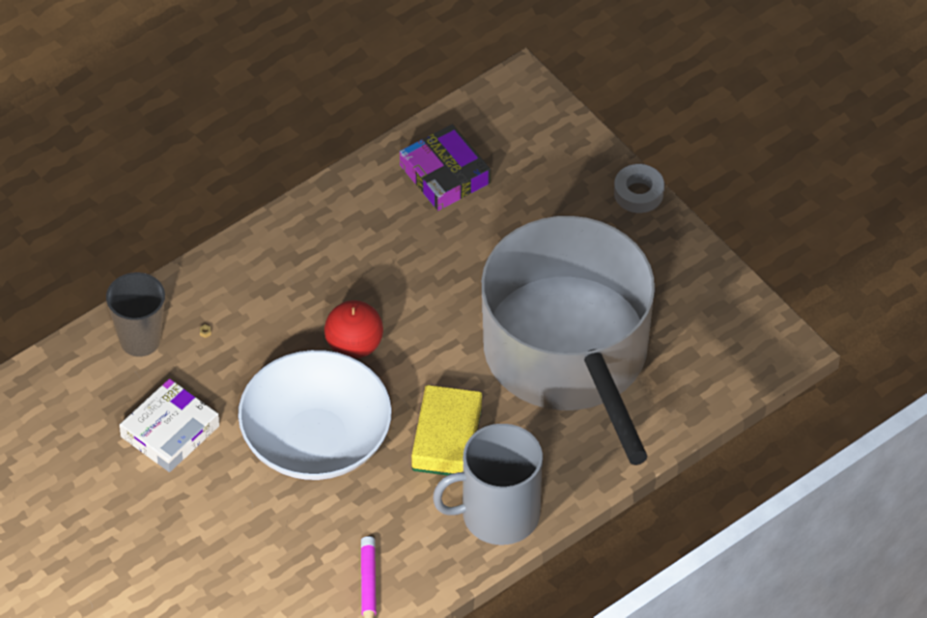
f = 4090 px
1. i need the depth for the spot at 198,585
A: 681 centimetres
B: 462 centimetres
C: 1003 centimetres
B
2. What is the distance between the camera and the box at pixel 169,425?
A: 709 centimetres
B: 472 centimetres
B
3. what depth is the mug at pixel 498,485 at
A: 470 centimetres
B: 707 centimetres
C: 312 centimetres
A
